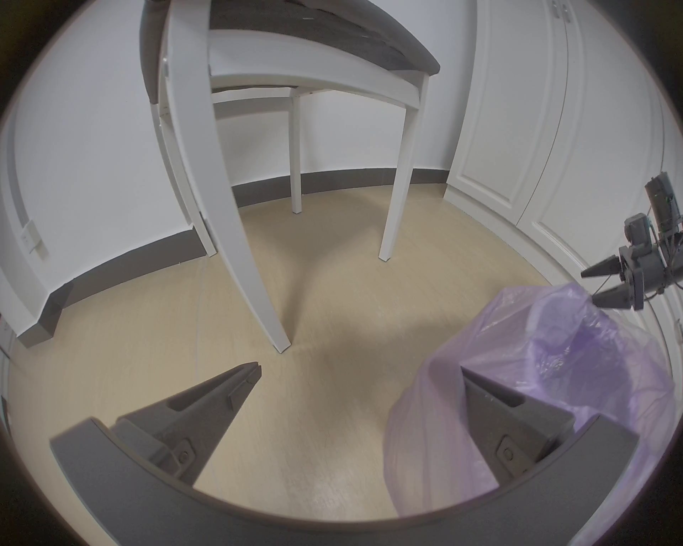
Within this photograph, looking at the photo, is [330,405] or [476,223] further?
[476,223]

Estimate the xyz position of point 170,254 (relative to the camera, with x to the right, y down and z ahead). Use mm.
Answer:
(-480, -57, 407)

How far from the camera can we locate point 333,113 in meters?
0.57

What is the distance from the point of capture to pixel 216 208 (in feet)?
0.38

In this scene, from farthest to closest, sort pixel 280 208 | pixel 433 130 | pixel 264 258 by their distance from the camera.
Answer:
pixel 433 130, pixel 280 208, pixel 264 258

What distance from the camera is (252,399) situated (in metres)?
0.24

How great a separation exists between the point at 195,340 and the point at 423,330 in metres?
0.46

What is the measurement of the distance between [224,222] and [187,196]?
367 millimetres

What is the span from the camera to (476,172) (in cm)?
61.5

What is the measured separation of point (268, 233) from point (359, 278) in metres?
0.32

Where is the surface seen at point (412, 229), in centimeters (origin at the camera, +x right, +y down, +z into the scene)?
(24.9, -15.3, 59.8)

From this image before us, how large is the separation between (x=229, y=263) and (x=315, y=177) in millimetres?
705

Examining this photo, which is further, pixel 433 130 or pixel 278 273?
pixel 433 130

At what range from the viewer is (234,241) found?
0.14m

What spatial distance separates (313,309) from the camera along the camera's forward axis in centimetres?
36.9

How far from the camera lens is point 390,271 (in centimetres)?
45.4

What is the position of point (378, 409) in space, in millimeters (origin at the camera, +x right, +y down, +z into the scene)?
(60, 210, 244)

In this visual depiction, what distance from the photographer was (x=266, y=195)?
69.1 cm

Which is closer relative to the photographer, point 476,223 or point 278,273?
point 278,273

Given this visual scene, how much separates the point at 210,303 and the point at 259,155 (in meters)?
0.55

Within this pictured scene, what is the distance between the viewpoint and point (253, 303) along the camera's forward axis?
0.19 meters

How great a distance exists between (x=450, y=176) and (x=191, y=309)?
1.10 meters

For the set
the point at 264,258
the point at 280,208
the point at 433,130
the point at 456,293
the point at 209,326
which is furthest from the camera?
the point at 433,130
